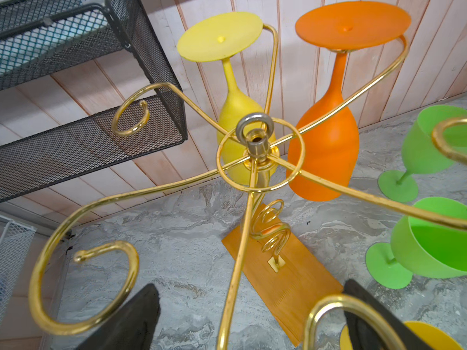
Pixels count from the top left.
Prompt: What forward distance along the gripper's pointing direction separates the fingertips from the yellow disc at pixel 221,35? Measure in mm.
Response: 130 millimetres ahead.

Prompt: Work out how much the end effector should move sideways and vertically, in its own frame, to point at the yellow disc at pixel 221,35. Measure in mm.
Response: Move 24 millimetres left and 114 millimetres up.

